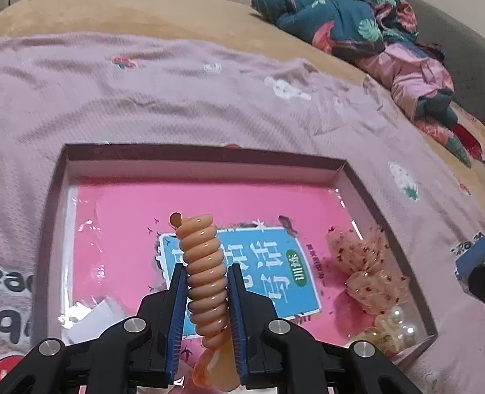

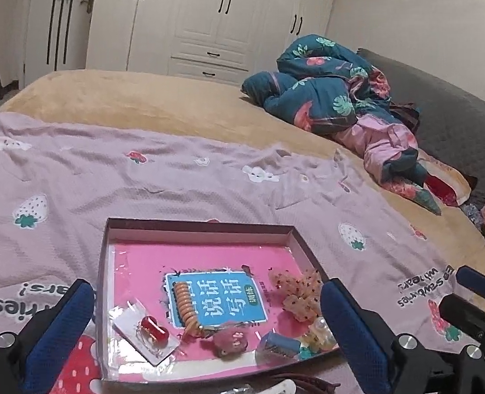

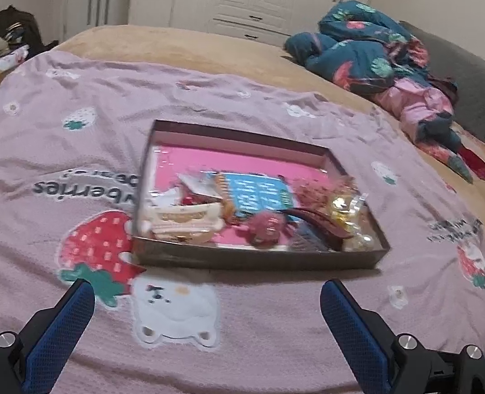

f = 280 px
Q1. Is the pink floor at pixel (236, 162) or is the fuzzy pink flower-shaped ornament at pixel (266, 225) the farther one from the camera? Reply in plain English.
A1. I'd go with the pink floor.

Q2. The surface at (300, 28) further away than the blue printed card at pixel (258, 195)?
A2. yes

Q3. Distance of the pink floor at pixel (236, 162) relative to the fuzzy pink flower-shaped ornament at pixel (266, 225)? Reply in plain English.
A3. Looks like 6.0 in.

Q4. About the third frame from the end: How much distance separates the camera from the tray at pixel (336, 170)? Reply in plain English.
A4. I'd estimate 12.7 in.

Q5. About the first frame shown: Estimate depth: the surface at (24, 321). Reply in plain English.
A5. Close to 4.8 in.

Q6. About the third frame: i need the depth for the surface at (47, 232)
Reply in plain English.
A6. 9.1 in.

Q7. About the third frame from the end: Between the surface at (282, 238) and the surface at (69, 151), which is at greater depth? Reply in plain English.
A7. The surface at (282, 238) lies farther out.

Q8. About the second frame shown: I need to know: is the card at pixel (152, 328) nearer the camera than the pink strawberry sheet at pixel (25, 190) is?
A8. yes

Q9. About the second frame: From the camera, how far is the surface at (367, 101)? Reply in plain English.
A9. The surface at (367, 101) sits about 47.4 in away.

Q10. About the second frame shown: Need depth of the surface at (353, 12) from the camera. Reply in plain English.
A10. That's 88.6 in.

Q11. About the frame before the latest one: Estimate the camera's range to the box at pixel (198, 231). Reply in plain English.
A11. Looks like 16.1 in.

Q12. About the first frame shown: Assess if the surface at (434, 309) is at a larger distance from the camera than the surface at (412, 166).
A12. no

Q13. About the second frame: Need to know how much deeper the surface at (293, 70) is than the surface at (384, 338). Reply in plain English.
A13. I'd say 50.7 in.

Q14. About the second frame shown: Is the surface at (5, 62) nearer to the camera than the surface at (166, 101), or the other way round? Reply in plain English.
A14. That would be the surface at (166, 101).

